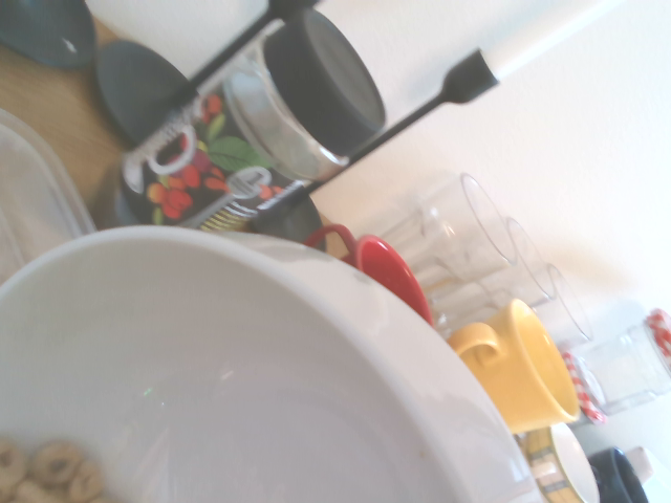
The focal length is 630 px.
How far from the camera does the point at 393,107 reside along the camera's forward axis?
1.624 feet

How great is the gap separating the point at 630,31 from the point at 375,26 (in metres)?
0.181

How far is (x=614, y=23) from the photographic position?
45.4 centimetres

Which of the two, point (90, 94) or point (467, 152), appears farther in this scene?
point (467, 152)

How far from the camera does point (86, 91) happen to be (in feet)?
1.307

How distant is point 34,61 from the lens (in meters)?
0.373

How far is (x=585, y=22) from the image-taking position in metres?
0.411

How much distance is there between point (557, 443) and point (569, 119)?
25.6cm

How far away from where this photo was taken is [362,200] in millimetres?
557

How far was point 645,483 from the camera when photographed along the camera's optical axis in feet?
1.881

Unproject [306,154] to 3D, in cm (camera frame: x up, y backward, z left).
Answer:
(4.2, -28.6, 1.4)

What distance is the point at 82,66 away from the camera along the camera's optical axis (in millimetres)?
401

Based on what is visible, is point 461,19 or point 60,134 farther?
point 461,19

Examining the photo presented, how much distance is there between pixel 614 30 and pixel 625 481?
36.8cm

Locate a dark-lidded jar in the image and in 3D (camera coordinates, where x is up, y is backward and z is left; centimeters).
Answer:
(252, 137), at (4.9, -28.5, 3.8)

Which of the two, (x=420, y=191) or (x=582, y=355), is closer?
(x=420, y=191)

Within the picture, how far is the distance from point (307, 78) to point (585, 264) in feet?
1.352

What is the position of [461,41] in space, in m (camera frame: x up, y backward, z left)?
(0.149, -0.465, -0.091)
